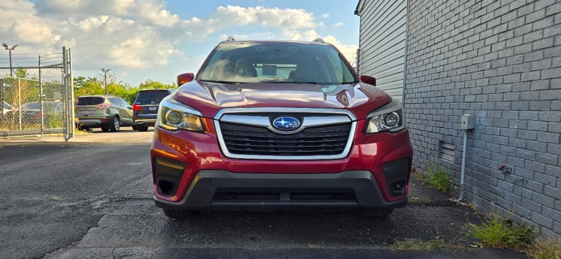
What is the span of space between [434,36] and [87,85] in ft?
176

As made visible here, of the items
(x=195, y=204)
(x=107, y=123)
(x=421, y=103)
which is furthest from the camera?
(x=107, y=123)

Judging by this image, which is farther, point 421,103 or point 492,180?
point 421,103

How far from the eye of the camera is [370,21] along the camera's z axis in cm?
892

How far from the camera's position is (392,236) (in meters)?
3.07

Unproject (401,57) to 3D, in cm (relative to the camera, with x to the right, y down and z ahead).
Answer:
(201, -120, 633)

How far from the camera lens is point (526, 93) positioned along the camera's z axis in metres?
3.02

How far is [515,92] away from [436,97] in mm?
1626

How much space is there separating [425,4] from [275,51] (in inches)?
97.2

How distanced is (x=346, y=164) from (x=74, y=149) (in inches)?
299

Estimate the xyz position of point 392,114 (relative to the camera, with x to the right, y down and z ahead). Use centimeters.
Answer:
(87, -12, 294)

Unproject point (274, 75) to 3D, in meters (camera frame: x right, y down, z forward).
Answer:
(-0.06, -0.54, 3.82)

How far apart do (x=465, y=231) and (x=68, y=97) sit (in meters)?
10.3

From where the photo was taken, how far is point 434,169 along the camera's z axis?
15.8 feet

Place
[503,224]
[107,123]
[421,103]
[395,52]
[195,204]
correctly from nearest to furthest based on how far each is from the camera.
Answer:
[195,204]
[503,224]
[421,103]
[395,52]
[107,123]

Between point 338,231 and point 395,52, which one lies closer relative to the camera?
point 338,231

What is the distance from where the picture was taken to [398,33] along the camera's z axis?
652cm

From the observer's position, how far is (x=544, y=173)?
9.18 ft

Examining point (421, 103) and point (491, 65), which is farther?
point (421, 103)

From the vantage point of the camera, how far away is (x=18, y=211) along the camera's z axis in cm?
367

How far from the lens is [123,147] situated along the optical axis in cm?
898

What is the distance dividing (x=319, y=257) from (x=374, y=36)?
682 centimetres

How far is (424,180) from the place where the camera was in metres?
4.98
